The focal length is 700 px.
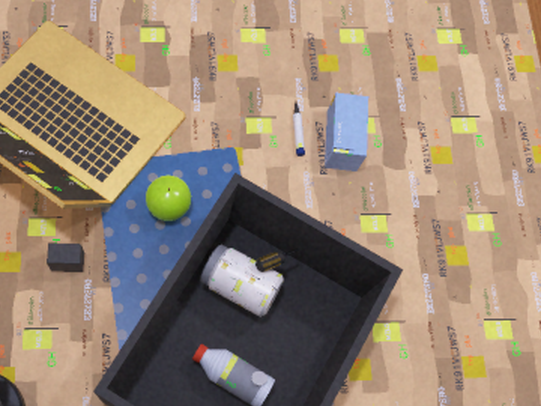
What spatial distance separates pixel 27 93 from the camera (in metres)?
1.277

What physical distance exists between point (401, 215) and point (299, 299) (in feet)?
0.838

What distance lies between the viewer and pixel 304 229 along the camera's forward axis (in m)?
1.120

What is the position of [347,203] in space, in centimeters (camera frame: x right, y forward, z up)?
(14.1, 130.6, -0.2)

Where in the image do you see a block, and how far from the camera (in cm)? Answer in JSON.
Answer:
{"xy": [65, 257], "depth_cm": 113.3}

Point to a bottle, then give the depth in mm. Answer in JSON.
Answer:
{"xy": [233, 375], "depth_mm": 1102}

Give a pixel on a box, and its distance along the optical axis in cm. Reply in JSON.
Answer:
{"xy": [346, 133], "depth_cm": 127.8}

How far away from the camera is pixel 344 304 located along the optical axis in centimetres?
123.1

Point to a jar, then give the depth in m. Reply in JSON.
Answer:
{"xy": [241, 280], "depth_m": 1.123}

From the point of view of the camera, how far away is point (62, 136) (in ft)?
4.119

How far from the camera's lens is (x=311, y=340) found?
1199mm

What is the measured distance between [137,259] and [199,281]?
0.380 ft

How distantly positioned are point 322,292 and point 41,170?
524 mm

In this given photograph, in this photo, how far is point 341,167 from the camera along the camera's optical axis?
4.328 feet

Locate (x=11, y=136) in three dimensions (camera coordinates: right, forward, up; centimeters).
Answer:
(-45.7, 119.8, 11.9)

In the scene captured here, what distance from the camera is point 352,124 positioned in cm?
128.7

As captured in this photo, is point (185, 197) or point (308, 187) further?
point (308, 187)

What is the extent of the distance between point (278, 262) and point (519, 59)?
708 millimetres

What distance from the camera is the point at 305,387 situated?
1.168 meters
